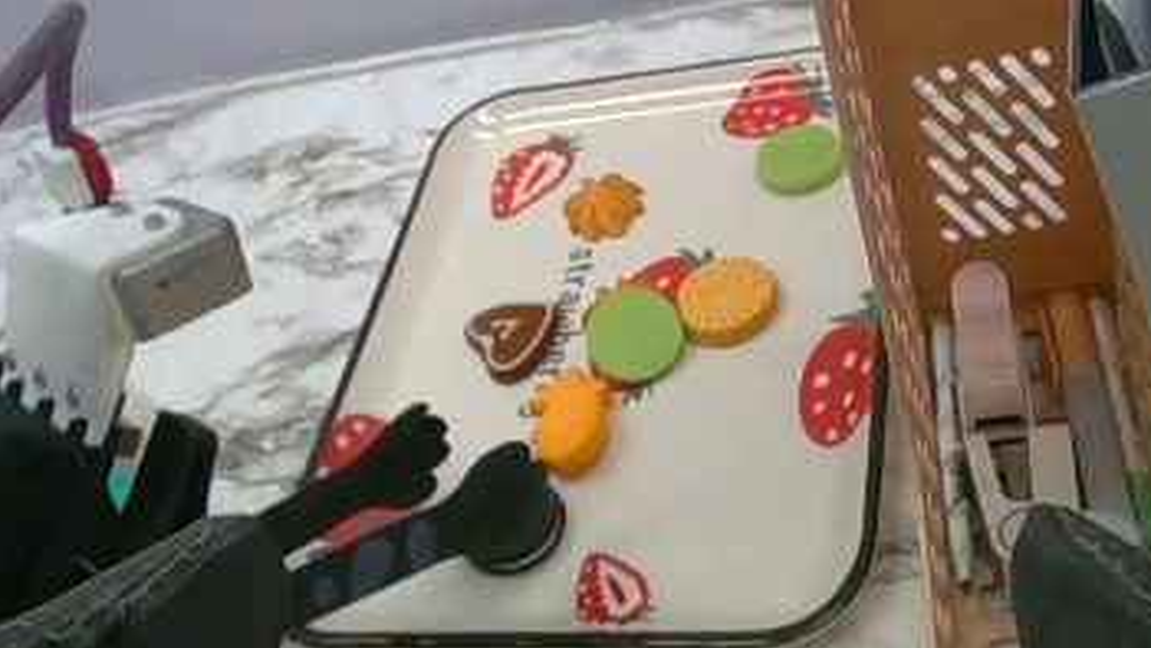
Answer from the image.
**Does the green cookie @ (633,330) span more than 6.2 cm in width?
a) Yes
b) No**
b) No

**With the gripper camera view in mind, would the orange fish cookie @ (728,297) be wider than 2 cm?
a) Yes
b) No**
a) Yes

**If the orange fish cookie @ (728,297) marks the destination, how far should the green cookie @ (633,330) travel left/right, up/down and forward/back as the camera sees it?
a) right 4.4 cm, up 1.5 cm, back 0.3 cm
b) left 4.4 cm, up 1.5 cm, back 0.3 cm**
a) right 4.4 cm, up 1.5 cm, back 0.3 cm

